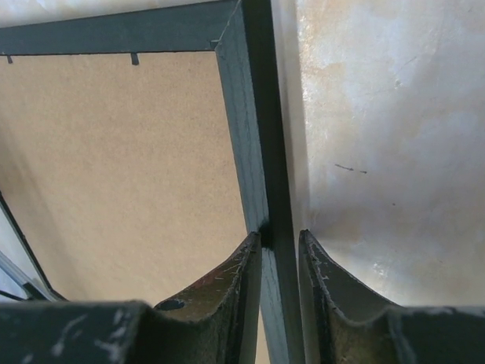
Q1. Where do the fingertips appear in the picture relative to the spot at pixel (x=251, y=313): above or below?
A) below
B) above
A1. B) above

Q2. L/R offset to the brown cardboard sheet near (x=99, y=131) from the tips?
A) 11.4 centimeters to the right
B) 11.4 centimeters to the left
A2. B) 11.4 centimeters to the left

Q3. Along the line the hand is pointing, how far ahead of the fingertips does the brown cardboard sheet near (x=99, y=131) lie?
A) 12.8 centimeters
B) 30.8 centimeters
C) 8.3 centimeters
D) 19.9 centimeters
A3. C) 8.3 centimeters

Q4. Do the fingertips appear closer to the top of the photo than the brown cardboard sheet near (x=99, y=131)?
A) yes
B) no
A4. B) no

